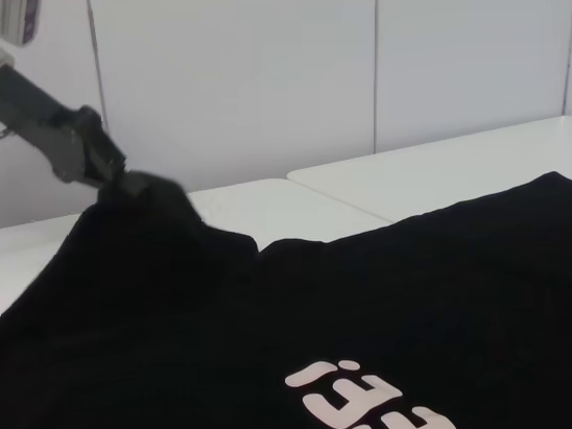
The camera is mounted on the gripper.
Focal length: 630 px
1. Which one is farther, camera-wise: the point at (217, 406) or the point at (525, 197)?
the point at (525, 197)
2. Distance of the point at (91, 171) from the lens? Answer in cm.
55.2 cm
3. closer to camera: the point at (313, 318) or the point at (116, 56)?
the point at (313, 318)
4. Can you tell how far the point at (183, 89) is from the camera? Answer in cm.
79.2 cm
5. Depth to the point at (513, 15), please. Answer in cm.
97.6 cm
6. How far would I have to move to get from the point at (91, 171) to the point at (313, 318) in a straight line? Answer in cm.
24.0 cm
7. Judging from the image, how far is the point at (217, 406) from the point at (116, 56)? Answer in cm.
50.9 cm
